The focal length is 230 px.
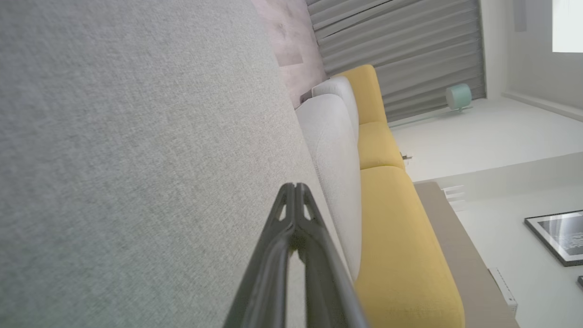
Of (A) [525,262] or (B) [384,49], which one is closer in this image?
(A) [525,262]

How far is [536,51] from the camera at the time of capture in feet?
7.753

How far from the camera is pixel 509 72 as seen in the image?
288.1 centimetres

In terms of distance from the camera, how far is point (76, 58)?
4.56 inches

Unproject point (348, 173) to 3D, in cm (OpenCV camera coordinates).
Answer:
(23.2, 4.1, 93.3)

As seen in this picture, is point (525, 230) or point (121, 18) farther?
point (525, 230)

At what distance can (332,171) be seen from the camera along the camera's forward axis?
0.716 m

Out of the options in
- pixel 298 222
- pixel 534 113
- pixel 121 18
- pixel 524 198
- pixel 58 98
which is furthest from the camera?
pixel 534 113

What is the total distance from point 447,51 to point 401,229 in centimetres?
308.3

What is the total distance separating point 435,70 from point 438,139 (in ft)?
4.218

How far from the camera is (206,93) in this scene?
0.199 meters

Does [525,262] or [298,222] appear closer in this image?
[298,222]

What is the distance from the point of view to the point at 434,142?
2.430 metres

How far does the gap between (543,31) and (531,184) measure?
5.799 feet

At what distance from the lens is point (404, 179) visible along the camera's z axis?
1.484 metres

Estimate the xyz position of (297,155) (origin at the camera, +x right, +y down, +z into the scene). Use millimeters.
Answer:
(10, -14, 365)

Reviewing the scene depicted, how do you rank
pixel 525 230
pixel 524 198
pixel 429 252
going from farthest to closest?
pixel 524 198
pixel 525 230
pixel 429 252

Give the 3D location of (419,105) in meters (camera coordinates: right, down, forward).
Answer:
(1.876, -0.854, 3.375)

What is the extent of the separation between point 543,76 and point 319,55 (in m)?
2.549

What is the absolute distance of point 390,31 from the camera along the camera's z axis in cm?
308.6

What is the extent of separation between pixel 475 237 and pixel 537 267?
361mm

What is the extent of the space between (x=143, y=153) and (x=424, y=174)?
7.172 ft

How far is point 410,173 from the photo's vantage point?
80.47 inches
